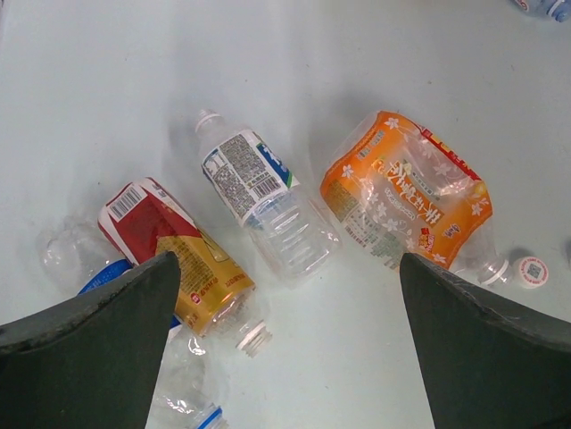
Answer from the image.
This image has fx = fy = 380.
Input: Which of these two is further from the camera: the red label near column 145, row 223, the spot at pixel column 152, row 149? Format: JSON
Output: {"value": "spot at pixel column 152, row 149"}
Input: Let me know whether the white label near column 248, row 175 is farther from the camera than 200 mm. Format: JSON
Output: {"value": true}
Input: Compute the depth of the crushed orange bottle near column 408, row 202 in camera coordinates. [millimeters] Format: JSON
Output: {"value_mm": 350}
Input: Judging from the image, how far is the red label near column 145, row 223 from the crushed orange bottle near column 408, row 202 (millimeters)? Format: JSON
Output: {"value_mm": 232}
